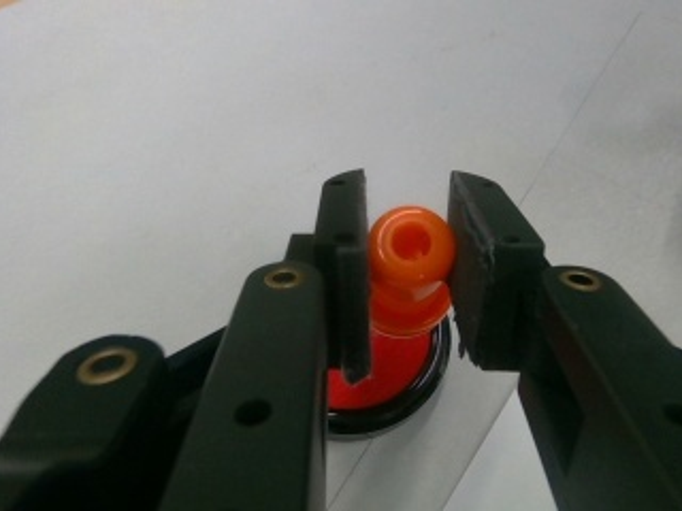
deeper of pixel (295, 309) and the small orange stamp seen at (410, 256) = the small orange stamp seen at (410, 256)
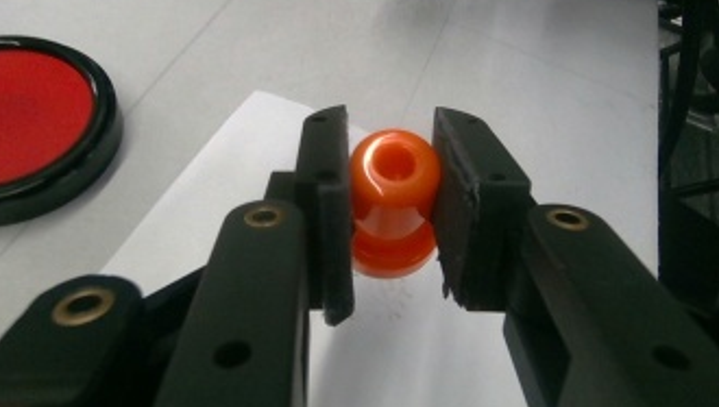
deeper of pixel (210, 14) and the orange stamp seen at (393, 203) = pixel (210, 14)
